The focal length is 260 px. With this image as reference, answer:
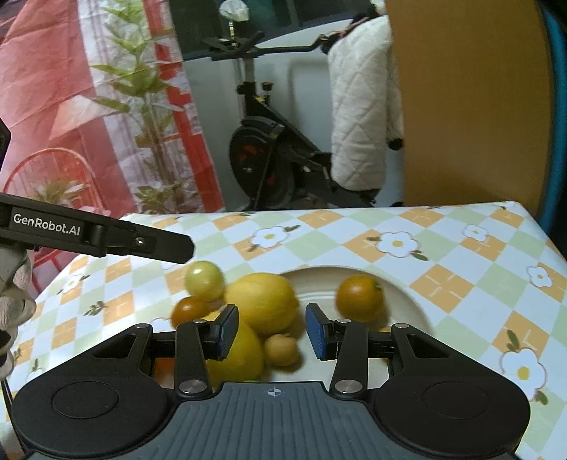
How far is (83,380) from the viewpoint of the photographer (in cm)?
4.8

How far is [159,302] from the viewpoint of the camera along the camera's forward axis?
12.23 inches

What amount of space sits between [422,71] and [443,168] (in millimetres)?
191

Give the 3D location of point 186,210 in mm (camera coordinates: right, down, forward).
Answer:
(-370, -161, 1100)

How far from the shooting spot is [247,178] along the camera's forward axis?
1.383m

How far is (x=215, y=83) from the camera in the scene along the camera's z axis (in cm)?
128.7

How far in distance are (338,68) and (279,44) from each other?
709 millimetres

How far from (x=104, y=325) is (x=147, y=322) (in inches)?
2.98

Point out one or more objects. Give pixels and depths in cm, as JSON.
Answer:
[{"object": "table", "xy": [443, 230], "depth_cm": 30.1}, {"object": "black exercise bike", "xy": [269, 152], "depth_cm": 113.0}, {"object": "white quilted garment", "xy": [361, 106], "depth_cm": 56.5}, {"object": "red leaf-printed hanging", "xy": [89, 99], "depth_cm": 66.2}]

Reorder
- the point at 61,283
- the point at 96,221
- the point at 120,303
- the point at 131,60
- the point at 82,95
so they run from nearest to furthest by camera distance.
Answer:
the point at 96,221 < the point at 120,303 < the point at 61,283 < the point at 82,95 < the point at 131,60

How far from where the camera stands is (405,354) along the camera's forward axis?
0.066 m

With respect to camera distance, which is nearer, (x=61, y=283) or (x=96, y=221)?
(x=96, y=221)

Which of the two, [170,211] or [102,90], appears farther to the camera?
[170,211]

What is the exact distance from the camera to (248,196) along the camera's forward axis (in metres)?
1.591

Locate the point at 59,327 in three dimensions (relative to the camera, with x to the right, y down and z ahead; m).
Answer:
(-0.332, 0.125, 0.298)

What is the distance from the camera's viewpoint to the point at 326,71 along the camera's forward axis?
1.023 m

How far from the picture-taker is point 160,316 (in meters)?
0.289

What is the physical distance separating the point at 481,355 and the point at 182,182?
43.75 inches
